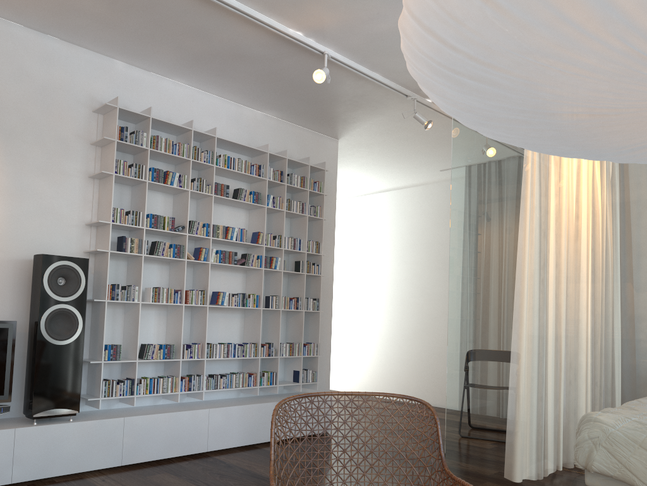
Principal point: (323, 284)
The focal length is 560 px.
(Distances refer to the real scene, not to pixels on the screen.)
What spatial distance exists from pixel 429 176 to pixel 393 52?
3203mm

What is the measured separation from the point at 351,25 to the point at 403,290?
4.26m

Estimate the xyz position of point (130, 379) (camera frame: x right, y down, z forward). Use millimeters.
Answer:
(-1318, 643, 3814)

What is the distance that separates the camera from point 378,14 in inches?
129

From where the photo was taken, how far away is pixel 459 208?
2905 mm

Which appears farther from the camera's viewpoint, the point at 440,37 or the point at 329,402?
the point at 329,402

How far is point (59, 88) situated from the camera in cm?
369

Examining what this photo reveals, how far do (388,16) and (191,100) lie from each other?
71.4 inches

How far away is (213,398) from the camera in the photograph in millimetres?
4488

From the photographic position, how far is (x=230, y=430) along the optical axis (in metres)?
4.18

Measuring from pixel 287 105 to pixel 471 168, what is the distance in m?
2.31

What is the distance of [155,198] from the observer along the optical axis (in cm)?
417

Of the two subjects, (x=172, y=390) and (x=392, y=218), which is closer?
(x=172, y=390)

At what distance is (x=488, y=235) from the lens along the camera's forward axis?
2778 millimetres

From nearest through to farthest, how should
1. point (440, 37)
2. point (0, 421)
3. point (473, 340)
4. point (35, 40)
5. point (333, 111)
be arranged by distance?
1. point (440, 37)
2. point (473, 340)
3. point (0, 421)
4. point (35, 40)
5. point (333, 111)

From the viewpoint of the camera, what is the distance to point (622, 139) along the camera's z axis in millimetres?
1308

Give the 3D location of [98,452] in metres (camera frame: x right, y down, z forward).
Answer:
(-1.40, 1.04, 3.48)

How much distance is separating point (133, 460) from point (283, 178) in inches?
99.5

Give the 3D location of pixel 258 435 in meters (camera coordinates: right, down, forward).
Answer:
(-0.51, 1.17, 4.36)

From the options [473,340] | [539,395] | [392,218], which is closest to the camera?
[539,395]

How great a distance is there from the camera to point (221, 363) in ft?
14.9

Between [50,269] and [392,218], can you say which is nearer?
[50,269]

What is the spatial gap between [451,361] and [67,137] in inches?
113
